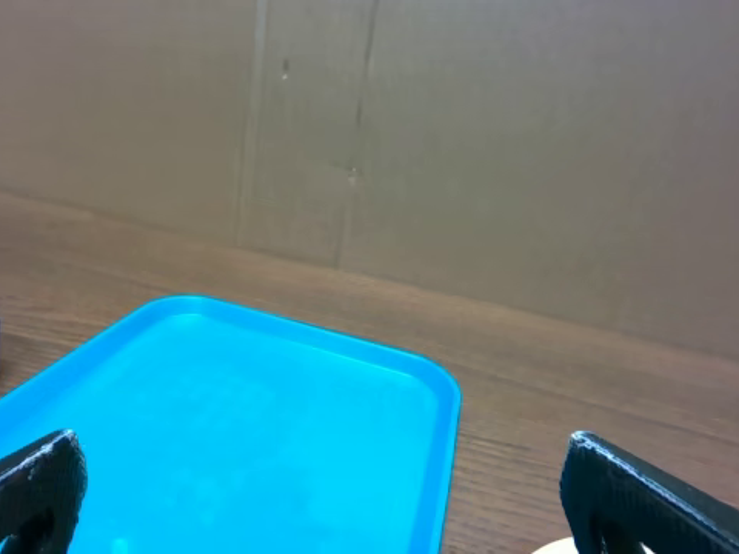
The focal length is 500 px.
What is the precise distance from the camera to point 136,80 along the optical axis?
629 millimetres

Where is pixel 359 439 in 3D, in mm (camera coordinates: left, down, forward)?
(8, 118, 364)

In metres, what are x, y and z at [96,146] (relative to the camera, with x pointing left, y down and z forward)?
(0.391, -0.186, 0.676)

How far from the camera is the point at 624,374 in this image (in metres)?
0.510

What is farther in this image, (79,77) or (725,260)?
(79,77)

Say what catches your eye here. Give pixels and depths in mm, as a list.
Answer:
- tray [234,431]: 351 mm

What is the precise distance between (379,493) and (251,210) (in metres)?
0.434

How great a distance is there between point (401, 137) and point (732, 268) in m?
0.372

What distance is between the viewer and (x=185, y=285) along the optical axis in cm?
54.7

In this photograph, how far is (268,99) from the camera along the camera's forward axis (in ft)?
1.967

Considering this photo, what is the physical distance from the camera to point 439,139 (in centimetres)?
57.2

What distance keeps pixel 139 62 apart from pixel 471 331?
534 millimetres

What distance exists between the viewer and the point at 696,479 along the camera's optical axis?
0.387m

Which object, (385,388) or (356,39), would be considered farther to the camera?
(356,39)

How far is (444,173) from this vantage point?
0.583m

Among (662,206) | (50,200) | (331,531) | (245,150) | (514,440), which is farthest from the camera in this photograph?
(50,200)

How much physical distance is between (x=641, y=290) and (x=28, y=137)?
848mm

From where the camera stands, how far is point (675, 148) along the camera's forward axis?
52.6cm
